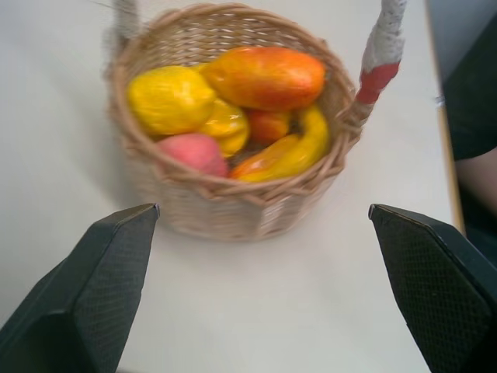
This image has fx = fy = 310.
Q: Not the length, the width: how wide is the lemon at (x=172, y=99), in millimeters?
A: 66 mm
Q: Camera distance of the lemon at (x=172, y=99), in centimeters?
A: 22 cm
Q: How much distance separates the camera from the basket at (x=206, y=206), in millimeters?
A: 207 mm
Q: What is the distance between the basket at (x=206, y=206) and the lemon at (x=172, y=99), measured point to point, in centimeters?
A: 8 cm
